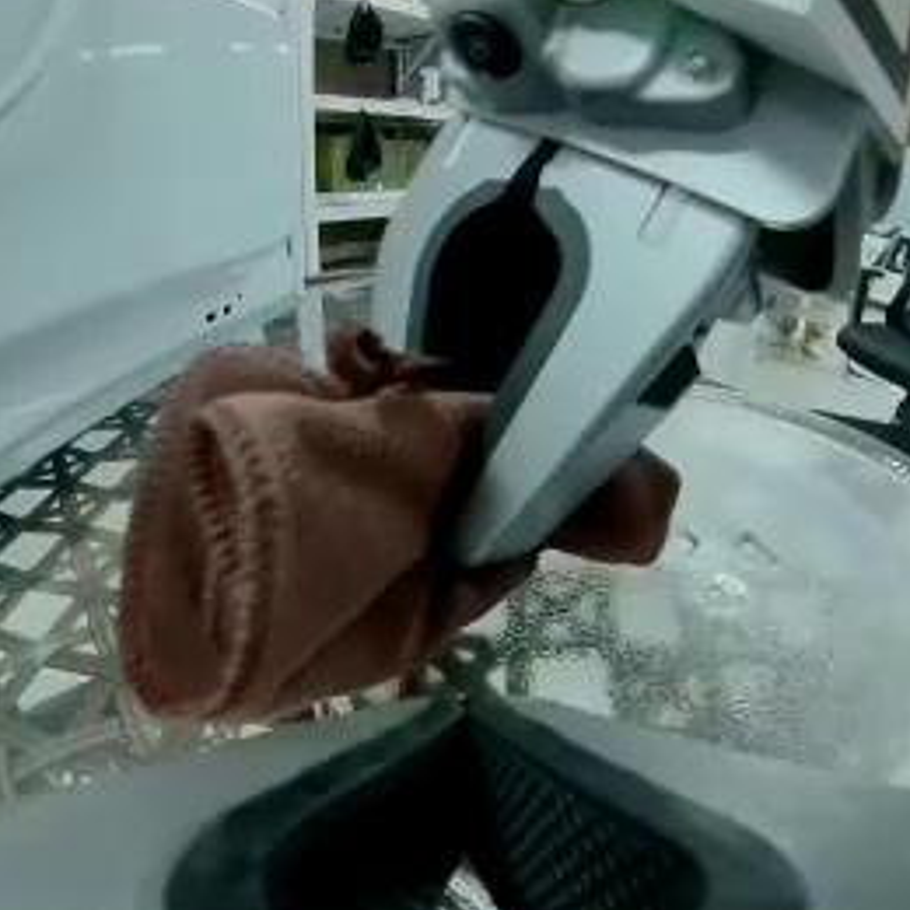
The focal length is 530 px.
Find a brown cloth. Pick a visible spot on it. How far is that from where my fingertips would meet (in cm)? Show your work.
Where the fingertips would meet: at (501, 695), depth ≈ 11.0 cm
Brown cloth: at (295, 498), depth ≈ 10.5 cm
Ahead = object depth - fingertip depth = 10.5 - 11.0 = -0.5 cm
Right of the fingertips ≈ -4.3 cm
Down from the fingertips ≈ -4.4 cm
Distance = sqrt(ahead^2 + right^2 + down^2) = sqrt((-0.5)^2 + (-4.3)^2 + (-4.4)^2) = 6.2 cm
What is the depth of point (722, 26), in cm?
9.3
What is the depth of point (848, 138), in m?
0.091
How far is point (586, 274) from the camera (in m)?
0.121
